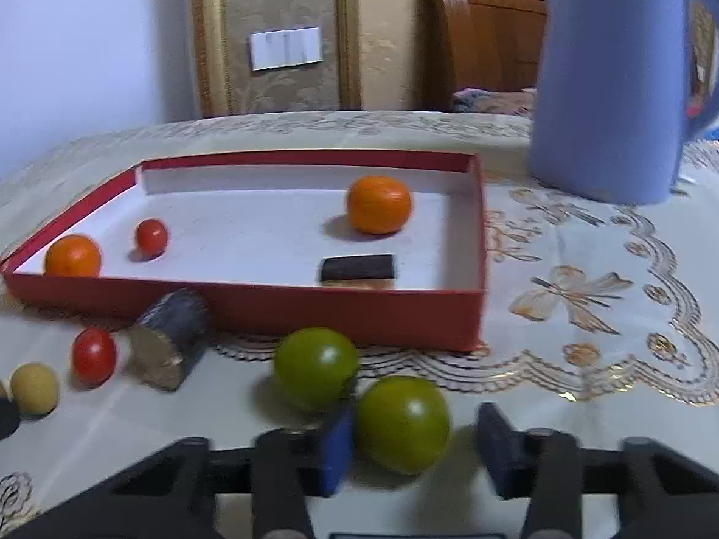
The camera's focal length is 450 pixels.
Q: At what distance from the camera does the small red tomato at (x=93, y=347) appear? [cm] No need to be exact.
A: 18 cm
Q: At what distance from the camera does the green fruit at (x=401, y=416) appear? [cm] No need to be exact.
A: 14 cm
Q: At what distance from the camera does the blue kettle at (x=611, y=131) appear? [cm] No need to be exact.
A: 34 cm
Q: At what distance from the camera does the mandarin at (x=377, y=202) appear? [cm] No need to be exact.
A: 28 cm
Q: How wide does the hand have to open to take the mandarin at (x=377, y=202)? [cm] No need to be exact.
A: 4 cm
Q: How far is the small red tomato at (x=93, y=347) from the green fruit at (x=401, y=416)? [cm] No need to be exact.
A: 16 cm
